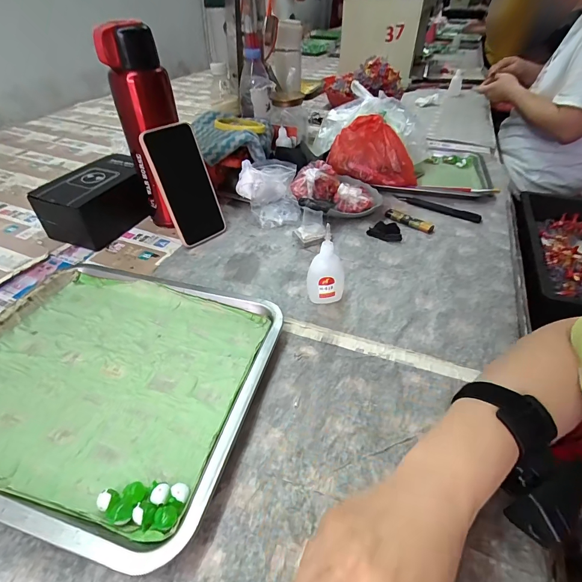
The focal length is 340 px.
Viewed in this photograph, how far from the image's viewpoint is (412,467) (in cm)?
22.6

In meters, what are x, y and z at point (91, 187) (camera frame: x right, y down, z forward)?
(-0.299, -0.155, 0.509)

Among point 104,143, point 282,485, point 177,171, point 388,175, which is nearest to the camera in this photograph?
point 282,485

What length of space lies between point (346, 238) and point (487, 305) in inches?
8.42

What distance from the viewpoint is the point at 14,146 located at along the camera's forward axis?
2.640 ft

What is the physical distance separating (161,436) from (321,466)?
0.142m

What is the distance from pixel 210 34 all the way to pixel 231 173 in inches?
86.58

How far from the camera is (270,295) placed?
0.437 m

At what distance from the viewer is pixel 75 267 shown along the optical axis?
0.444 meters

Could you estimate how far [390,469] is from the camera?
0.279m

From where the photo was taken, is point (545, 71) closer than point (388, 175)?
No

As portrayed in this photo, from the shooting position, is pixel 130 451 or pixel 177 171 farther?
pixel 177 171

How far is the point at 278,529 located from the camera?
0.250 m

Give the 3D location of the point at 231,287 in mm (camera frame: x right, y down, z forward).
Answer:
(-78, -4, 448)

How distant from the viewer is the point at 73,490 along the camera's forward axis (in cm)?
27.0

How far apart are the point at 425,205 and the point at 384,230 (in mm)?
126

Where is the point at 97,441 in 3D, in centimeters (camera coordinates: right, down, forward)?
(-17.0, 13.2, 29.9)

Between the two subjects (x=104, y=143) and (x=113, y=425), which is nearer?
(x=113, y=425)

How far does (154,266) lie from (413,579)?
44.1 centimetres

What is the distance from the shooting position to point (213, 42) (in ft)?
7.365

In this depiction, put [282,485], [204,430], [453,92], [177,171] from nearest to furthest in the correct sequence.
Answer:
[282,485]
[204,430]
[177,171]
[453,92]

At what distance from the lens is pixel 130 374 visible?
34.9cm

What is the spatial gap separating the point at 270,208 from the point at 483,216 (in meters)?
0.351
